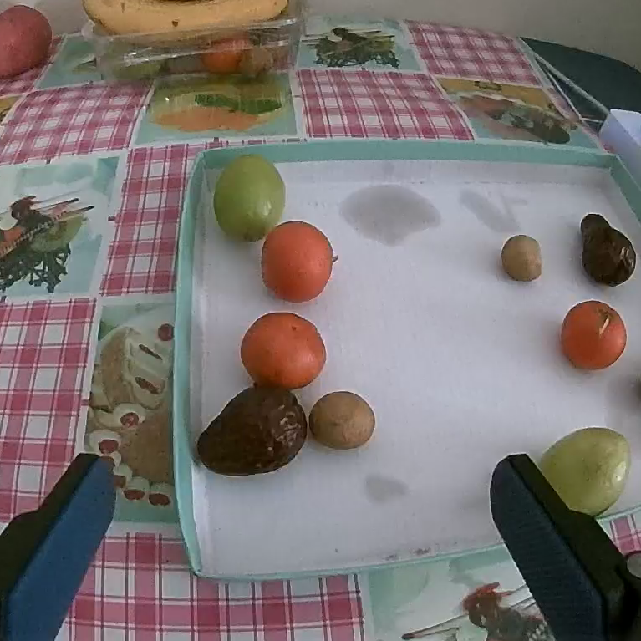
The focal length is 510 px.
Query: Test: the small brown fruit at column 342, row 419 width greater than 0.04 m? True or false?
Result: False.
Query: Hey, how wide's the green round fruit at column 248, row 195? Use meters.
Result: 0.039 m.
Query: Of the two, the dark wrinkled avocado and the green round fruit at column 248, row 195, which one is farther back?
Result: The green round fruit.
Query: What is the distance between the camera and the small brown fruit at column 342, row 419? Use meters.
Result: 0.206 m.
